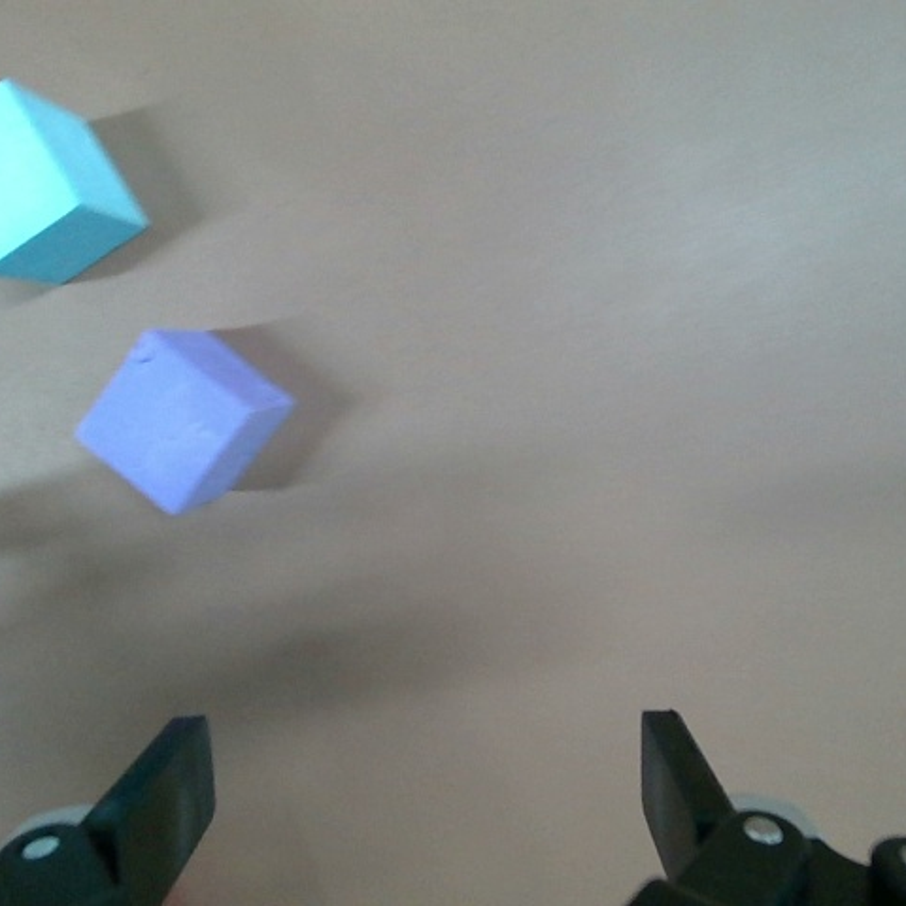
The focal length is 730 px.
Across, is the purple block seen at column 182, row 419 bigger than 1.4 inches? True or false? True
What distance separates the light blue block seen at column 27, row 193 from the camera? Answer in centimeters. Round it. Roughly 31 centimeters.
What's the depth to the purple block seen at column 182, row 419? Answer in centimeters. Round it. I'd estimate 32 centimeters.
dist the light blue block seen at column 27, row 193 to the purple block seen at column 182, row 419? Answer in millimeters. Roughly 116 millimeters in a straight line.
